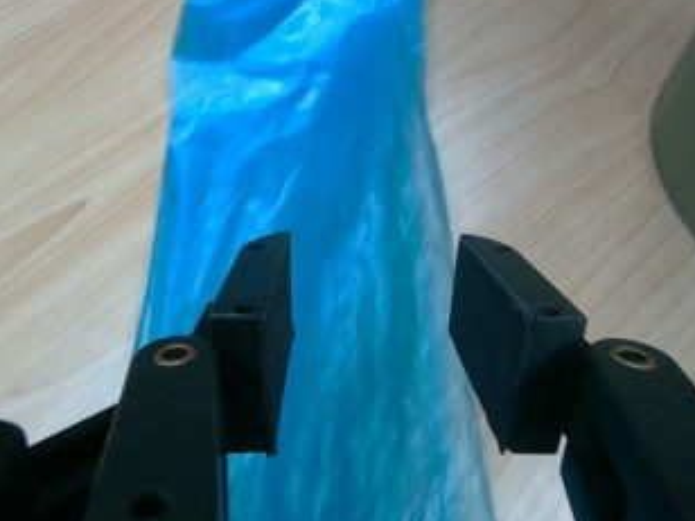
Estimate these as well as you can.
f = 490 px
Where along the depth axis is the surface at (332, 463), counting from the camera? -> Approx. 15.1 cm
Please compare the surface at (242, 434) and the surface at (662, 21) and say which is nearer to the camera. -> The surface at (242, 434)
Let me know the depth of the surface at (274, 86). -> Approx. 21.3 cm
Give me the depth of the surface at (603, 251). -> Approx. 18.1 cm
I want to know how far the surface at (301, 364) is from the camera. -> Approx. 16.3 cm
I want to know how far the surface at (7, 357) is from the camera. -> Approx. 16.4 cm
